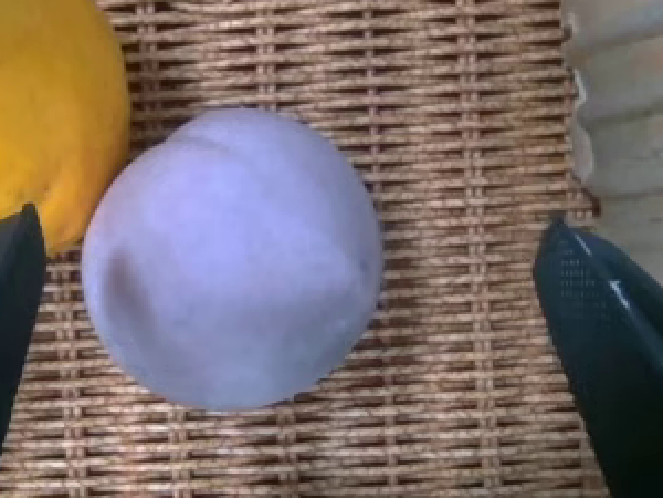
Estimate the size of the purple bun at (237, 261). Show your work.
Real span ≈ 6.6 cm
Edge pixels: (114, 355), (356, 173)
Span in pixels = √((356 - 114)² + (355 - 173)²) = 303 px
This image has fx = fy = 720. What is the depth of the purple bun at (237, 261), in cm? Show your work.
Depth = focal length · real span / span in pixels = 720 · 6.6 / 303 = 15.7 cm
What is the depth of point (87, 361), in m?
0.20
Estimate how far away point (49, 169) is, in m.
0.15
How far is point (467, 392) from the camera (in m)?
0.20
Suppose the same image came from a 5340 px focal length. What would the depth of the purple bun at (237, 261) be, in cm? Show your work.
Depth = focal length · real span / span in pixels = 5340 · 6.6 / 303 = 116.3 cm
